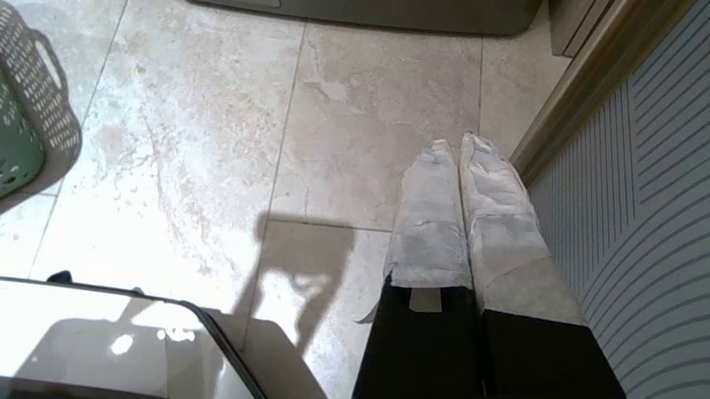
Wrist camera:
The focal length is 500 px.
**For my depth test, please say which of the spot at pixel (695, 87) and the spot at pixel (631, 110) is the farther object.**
The spot at pixel (631, 110).

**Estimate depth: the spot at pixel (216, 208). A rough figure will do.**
823 millimetres.

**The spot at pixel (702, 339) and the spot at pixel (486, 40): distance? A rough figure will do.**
731 millimetres.

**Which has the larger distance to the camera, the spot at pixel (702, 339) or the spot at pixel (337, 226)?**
The spot at pixel (337, 226).

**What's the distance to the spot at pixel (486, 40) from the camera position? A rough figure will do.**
896 millimetres.

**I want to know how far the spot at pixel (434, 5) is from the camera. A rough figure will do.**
820 millimetres.

